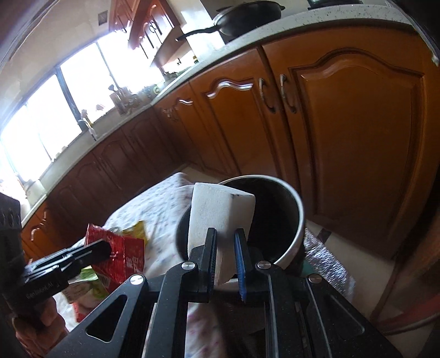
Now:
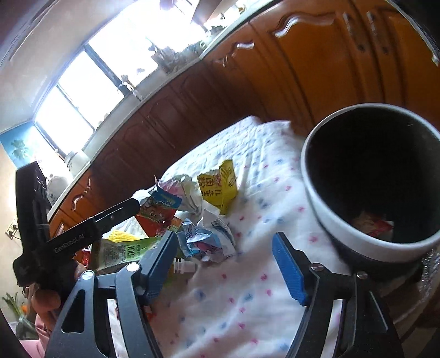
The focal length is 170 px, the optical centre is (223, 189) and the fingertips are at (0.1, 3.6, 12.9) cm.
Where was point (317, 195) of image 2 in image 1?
[177, 251]
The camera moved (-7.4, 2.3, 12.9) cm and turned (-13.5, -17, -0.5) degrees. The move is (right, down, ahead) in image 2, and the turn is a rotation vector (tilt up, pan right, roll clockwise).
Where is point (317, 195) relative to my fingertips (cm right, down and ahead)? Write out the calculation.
Match in image 1: (177, 251)
Lens distortion: too large to triangulate
Depth ~ 12.4 cm
Right of the camera ~ 7.7 cm
Down from the camera ~ 0.6 cm
Offset = (right, down, depth) - fingertips = (7.7, 0.6, 12.4) - (0.1, 3.6, 12.9) = (7.6, -3.0, -0.5) cm
Between the fingers? no
